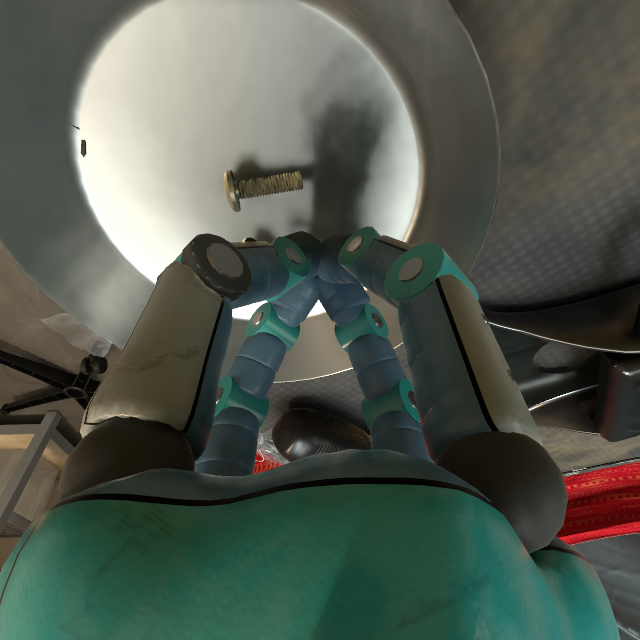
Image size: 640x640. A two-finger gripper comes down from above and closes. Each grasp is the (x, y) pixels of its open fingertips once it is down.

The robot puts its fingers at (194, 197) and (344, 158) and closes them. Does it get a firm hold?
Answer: Yes

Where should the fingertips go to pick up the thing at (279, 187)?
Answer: [[193, 179], [339, 181]]

